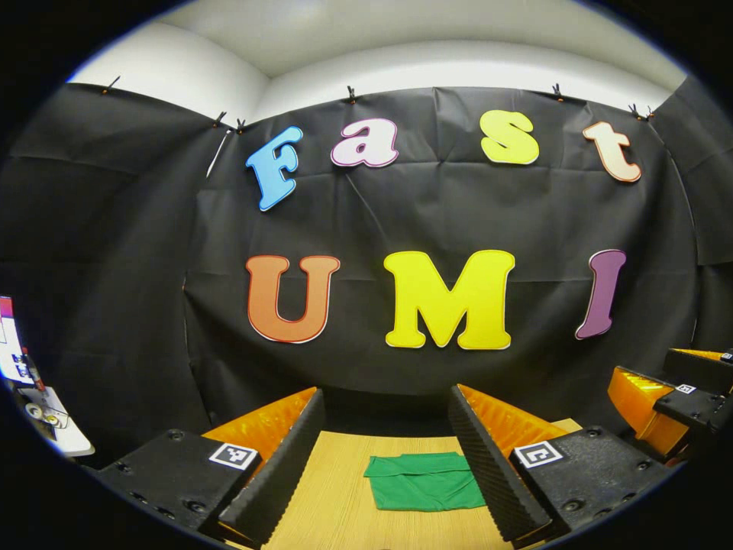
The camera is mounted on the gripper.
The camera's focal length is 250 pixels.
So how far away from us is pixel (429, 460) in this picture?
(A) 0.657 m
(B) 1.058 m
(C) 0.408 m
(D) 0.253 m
(C)
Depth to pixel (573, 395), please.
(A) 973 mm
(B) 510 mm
(B)
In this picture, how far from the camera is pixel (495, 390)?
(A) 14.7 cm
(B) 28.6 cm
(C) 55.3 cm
(C)
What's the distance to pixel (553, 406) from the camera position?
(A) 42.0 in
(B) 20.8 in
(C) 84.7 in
(B)
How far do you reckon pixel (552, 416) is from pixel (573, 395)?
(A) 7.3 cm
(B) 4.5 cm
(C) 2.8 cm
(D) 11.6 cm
(D)
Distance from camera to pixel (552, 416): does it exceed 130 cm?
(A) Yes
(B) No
(B)
